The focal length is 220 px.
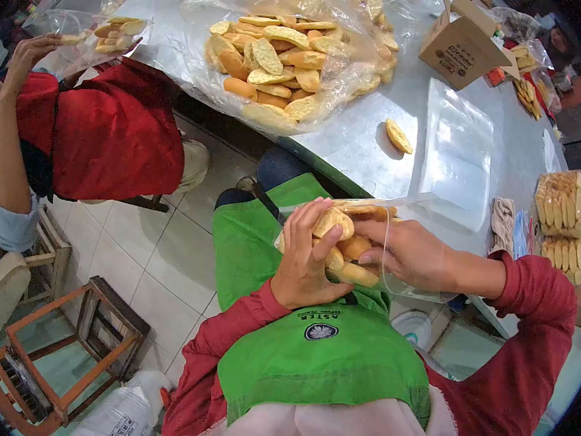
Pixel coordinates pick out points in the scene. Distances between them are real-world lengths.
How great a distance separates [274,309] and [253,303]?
0.104ft

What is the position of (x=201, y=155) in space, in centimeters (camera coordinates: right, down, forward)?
(-25.8, -18.5, 59.9)

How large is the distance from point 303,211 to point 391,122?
10.50 inches

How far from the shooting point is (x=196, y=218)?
1026 mm

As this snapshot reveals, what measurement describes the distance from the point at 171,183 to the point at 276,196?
14.08 inches

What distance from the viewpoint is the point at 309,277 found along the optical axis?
0.26m

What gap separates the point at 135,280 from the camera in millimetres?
1008

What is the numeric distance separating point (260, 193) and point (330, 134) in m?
0.19

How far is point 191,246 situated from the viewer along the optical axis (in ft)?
3.41

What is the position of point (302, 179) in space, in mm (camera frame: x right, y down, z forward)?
(24, -76, 434)

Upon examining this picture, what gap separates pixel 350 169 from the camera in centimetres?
37.6

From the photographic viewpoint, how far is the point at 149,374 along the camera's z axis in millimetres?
834

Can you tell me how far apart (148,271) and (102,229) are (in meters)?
0.43

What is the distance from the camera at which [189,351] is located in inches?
11.45

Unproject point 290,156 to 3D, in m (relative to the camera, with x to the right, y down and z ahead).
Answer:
(0.001, -0.122, 0.432)

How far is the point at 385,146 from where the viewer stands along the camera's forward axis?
378 mm

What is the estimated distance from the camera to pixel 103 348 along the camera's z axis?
1.02 meters

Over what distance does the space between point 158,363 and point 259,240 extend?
128.0 cm

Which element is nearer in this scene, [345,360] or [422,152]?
[345,360]
